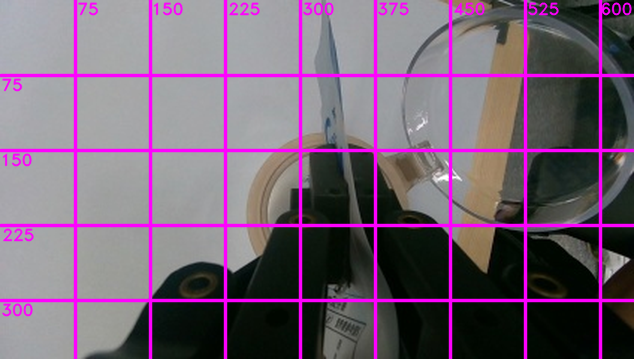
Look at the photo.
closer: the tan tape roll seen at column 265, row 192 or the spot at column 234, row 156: tan tape roll seen at column 265, row 192
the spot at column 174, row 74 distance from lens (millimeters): 247
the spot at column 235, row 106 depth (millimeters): 251
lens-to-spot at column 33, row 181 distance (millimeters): 221
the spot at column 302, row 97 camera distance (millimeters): 261
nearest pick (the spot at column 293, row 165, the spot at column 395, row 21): spot at column 293, row 165
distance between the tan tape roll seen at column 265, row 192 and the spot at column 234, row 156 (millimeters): 103
